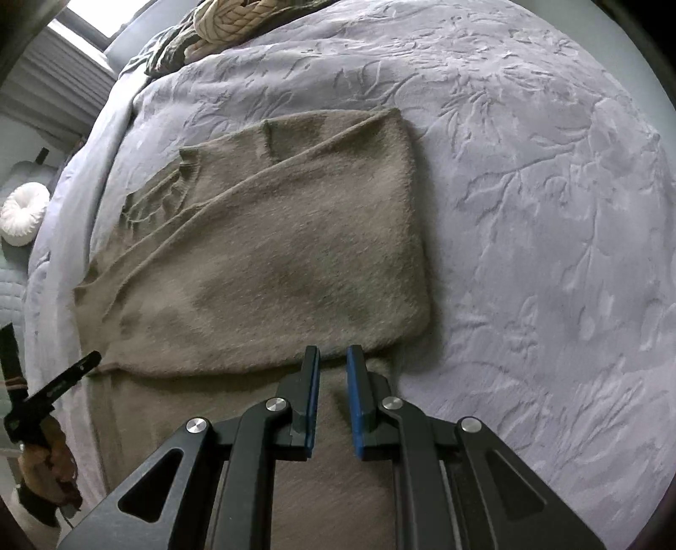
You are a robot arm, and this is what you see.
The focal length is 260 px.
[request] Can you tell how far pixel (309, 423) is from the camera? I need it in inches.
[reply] 2.9 in
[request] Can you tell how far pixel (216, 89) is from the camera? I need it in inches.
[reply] 8.3 in
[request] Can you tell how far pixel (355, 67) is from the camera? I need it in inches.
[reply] 6.1 in
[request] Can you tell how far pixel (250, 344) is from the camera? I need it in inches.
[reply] 5.7 in
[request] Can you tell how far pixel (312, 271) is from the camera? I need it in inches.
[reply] 5.6 in
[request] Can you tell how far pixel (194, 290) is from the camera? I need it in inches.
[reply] 6.8 in
